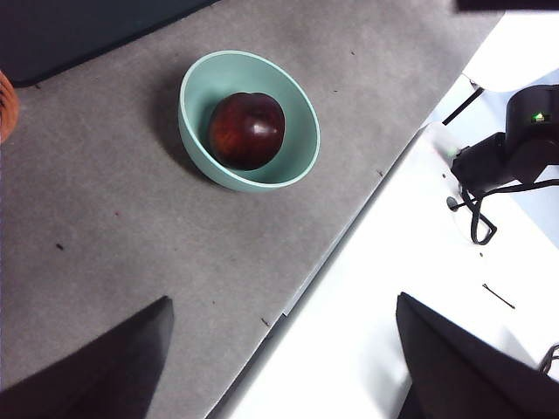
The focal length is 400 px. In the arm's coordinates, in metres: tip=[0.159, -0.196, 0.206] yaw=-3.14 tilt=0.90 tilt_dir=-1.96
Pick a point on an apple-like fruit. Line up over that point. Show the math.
Apple-like fruit: at (247, 121)
Where the gripper would land: (169, 359)
Offset right in the picture ~ 0.025 m
Offset up in the picture ~ 0.167 m
Picture right, in the arm's axes = (cos(yaw), sin(yaw)) = (cos(-3.14), sin(-3.14)) = (-1.000, -0.002)
Picture up, in the arm's axes = (-sin(yaw), cos(yaw)) = (0.002, -1.000)
Move = offset right * picture right + offset up * picture up = 0.025 * (-1.000, -0.002) + 0.167 * (0.002, -1.000) = (-0.025, -0.167) m
Goal = tip + move = (0.159, -0.196) + (-0.025, -0.167) = (0.134, -0.363) m
Distance to move = sqrt((-0.025)**2 + (-0.167)**2) = 0.169 m
Lined up before the move (within 0.02 m)? 0.169 >= 0.02, so no
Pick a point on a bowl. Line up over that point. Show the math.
Bowl: at (224, 73)
Where the gripper would land: (169, 359)
Offset right in the picture ~ 0.008 m
Offset up in the picture ~ 0.224 m
Picture right, in the arm's axes = (cos(yaw), sin(yaw)) = (cos(-3.14), sin(-3.14)) = (-1.000, -0.002)
Picture up, in the arm's axes = (-sin(yaw), cos(yaw)) = (0.002, -1.000)
Move = offset right * picture right + offset up * picture up = 0.008 * (-1.000, -0.002) + 0.224 * (0.002, -1.000) = (-0.008, -0.224) m
Goal = tip + move = (0.159, -0.196) + (-0.008, -0.224) = (0.151, -0.420) m
Distance to move = sqrt((-0.008)**2 + (-0.224)**2) = 0.224 m
Lined up before the move (within 0.02 m)? 0.224 >= 0.02, so no
